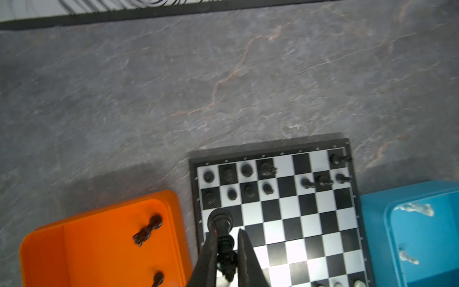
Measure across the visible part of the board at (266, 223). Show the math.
Actual size ≈ 27.3 cm
Edges: (197, 233), (360, 212)
Size in the image = √((360 - 197)² + (233 - 212)²) = 164 px
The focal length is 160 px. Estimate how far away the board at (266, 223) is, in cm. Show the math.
Depth = focal length · actual size / size in the image = 160 · 27.3 / 164 = 26.6 cm
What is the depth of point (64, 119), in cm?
27.0
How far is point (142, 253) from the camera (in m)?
0.256
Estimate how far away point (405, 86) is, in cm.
31.7
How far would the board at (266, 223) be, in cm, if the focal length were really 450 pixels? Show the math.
Depth = focal length · actual size / size in the image = 450 · 27.3 / 164 = 74.9 cm
